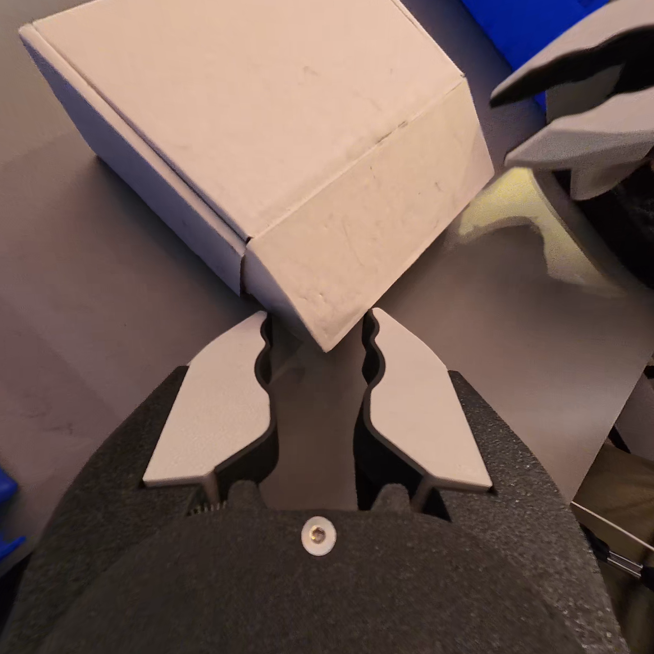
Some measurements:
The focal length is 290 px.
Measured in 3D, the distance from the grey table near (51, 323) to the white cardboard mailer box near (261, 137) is 4.8 in.
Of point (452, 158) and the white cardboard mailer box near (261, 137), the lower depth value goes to the white cardboard mailer box near (261, 137).
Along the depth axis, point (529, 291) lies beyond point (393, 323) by 3.8 in.
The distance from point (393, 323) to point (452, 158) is 3.8 in.
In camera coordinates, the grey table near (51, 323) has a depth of 5.0 in.
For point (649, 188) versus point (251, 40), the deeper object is point (649, 188).
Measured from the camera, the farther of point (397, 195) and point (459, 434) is point (397, 195).
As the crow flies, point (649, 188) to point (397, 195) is 10.2 in.
